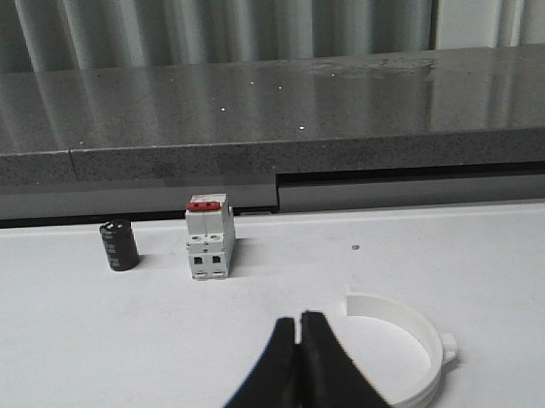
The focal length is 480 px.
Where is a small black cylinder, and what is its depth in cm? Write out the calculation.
Location: (119, 245)
Edges: (113, 219), (126, 270)
Apparent span = √((126 - 113)² + (270 - 219)²) = 53 px
True span ≈ 5.4 cm
Distance from the camera = focal length × true span / apparent span = 480 × 5.4 / 53 = 48.9 cm
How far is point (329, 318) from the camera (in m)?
0.41
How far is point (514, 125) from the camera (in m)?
0.53
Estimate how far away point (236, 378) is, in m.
0.35
